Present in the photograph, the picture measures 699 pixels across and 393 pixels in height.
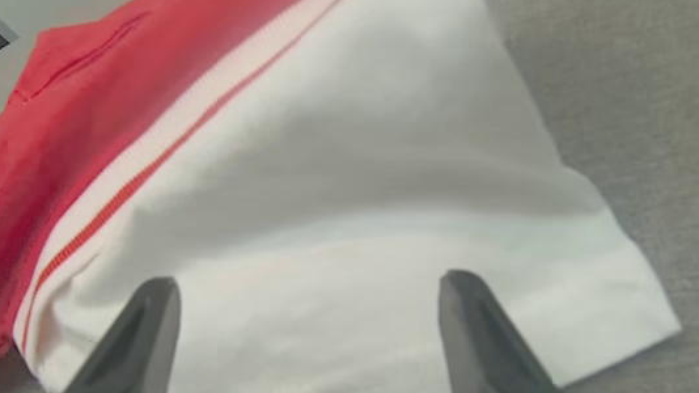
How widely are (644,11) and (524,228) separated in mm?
82

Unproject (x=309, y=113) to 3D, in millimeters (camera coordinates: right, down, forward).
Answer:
(-7, -14, 107)

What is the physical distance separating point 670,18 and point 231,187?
122 mm

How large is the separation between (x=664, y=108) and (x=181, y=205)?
0.366 ft

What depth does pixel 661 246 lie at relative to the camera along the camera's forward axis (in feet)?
0.446

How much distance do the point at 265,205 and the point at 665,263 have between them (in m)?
0.081

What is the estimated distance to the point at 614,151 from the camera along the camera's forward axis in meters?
0.153

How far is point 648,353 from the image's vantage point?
12.6 cm

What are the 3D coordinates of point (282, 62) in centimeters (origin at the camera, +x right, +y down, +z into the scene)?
(-1.1, -2.2, 10.6)

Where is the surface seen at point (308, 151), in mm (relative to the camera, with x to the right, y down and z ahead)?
(-7, -8, 112)

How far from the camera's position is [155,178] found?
11.7 cm

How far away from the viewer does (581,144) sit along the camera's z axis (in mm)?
158

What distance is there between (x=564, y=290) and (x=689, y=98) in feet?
0.193

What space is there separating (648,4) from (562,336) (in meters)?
0.097

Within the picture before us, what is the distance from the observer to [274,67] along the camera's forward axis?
10.6 cm

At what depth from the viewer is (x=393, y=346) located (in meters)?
0.131

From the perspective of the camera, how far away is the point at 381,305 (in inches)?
5.12

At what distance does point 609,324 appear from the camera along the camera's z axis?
0.128 m
